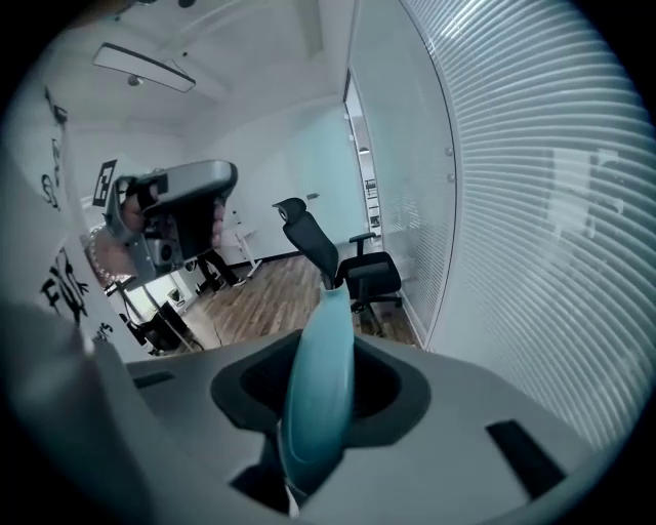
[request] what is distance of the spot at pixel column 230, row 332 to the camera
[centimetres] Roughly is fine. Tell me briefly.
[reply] The camera sees the spot at pixel column 230, row 332 at a depth of 151cm.
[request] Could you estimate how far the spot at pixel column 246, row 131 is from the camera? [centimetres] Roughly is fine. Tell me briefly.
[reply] The depth of the spot at pixel column 246, row 131 is 204cm.
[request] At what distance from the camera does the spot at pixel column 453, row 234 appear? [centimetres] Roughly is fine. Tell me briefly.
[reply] Along the camera's viewing axis, the spot at pixel column 453, row 234 is 55cm out.
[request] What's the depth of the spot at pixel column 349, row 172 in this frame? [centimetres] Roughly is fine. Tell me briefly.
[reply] From the viewpoint of this photo, the spot at pixel column 349, row 172 is 233cm away.
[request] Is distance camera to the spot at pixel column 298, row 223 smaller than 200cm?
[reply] Yes
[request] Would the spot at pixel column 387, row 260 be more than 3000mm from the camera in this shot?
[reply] No
